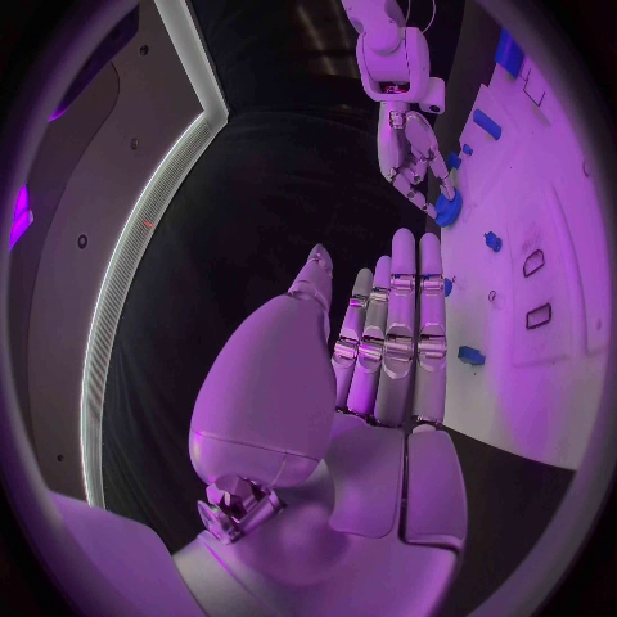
From the camera, how far is the spot at pixel (180, 205)? A rough figure will do. 823 millimeters
From the camera, how far is the gear located at (447, 210)? A rough figure will do. 217 millimeters
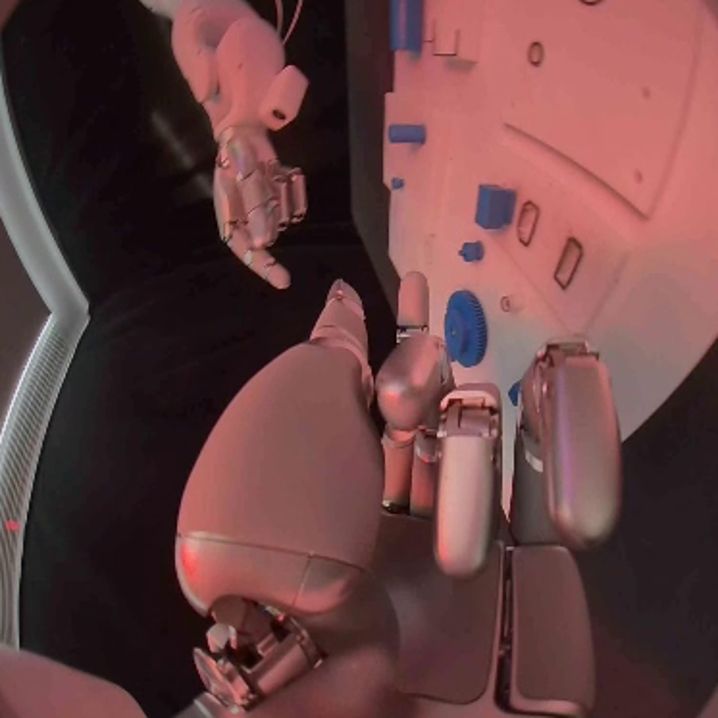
From the camera, how far is the spot at pixel (578, 316)? A rough figure will do. 114 millimeters
From the camera, how far is the blue gear located at (466, 324)? A rough figure will do. 223 millimeters
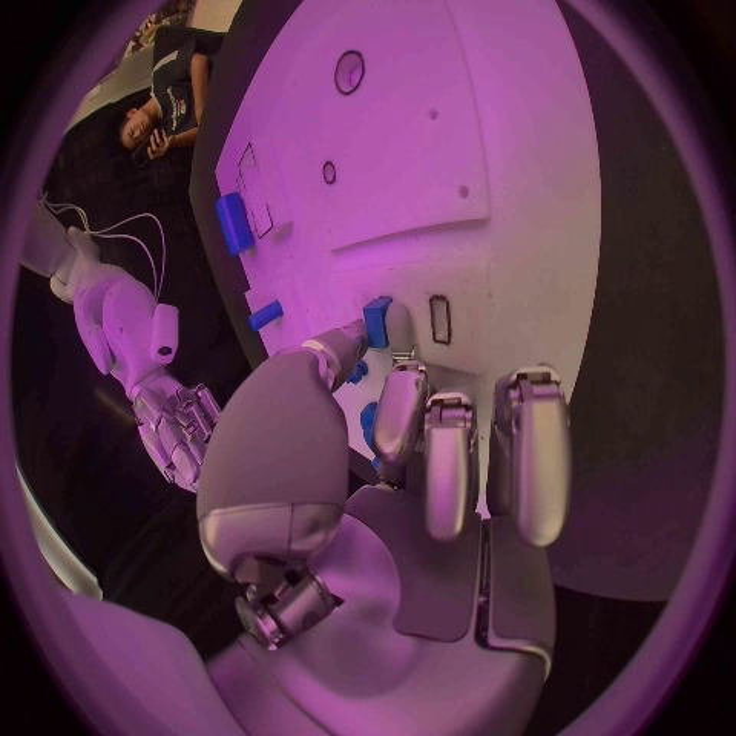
From the camera, how far is the small blue block located at (377, 318)? A rough figure will do. 122 millimeters
From the camera, how far is the spot at pixel (293, 312)? A rough figure will do. 215 millimeters
